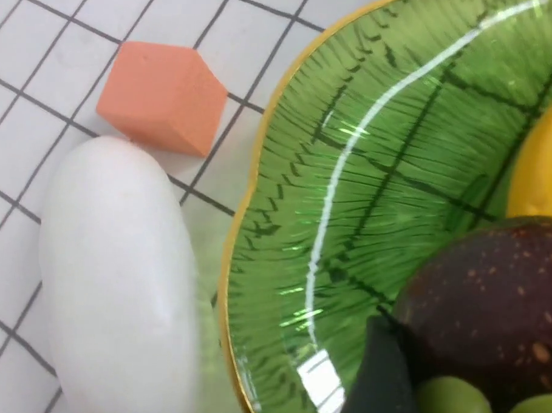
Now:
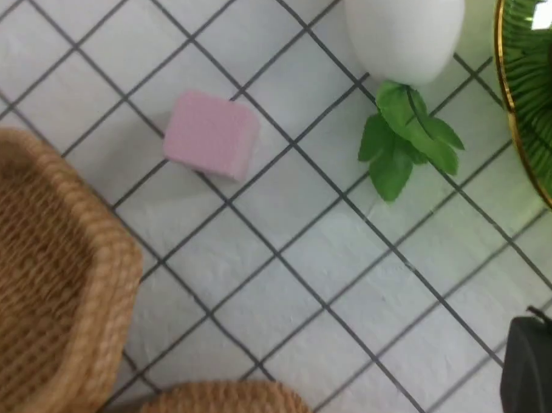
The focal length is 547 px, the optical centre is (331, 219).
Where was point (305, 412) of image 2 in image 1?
out of view
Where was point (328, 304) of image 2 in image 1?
out of view
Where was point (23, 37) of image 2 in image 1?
out of view
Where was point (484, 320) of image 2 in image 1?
out of view
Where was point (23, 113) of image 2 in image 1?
out of view
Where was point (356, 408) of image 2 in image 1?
out of view
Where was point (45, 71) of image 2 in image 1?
out of view
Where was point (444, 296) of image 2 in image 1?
out of view
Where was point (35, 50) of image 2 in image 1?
out of view
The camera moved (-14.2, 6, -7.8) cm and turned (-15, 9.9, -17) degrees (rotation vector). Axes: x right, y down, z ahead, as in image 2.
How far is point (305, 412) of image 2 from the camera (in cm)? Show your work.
Same point in image 1: out of view, so can't triangulate
Depth ≈ 27.5 cm
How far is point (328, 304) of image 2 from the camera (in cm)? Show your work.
Same point in image 1: out of view, so can't triangulate
Depth ≈ 29.4 cm
